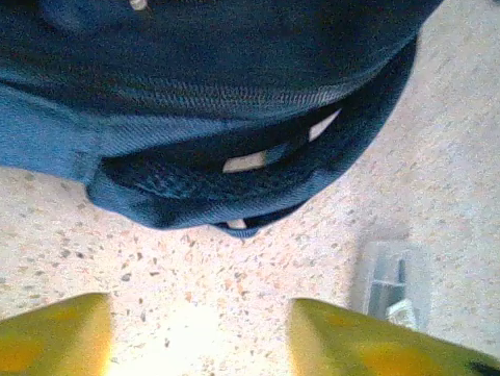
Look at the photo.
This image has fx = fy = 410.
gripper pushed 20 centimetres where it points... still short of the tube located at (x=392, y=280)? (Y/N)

N.

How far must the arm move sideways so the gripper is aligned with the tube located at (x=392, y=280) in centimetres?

right 10.6

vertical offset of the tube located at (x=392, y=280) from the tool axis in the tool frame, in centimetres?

down 8.2

